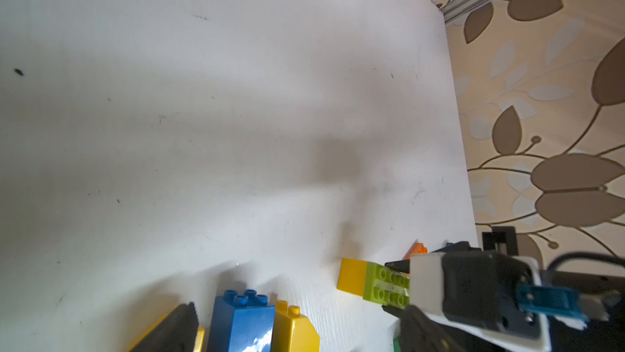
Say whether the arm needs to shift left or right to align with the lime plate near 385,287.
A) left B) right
B
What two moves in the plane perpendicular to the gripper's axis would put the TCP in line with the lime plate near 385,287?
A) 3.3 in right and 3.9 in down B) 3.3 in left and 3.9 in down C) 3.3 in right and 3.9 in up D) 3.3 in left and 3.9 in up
A
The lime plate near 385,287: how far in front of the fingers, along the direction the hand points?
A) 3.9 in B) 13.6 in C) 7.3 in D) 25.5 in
A
